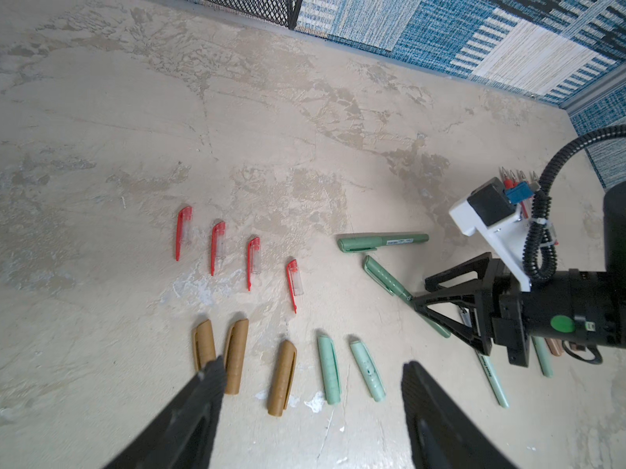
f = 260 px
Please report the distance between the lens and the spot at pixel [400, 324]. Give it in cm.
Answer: 31.5 cm
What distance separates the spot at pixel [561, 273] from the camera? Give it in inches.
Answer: 9.1 in
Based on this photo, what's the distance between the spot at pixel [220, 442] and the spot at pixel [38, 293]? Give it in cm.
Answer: 18.5 cm
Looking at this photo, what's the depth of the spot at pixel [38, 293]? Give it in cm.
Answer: 21.2 cm
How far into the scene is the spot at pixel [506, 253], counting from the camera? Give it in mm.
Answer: 234 mm
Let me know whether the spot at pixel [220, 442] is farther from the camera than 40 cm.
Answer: No
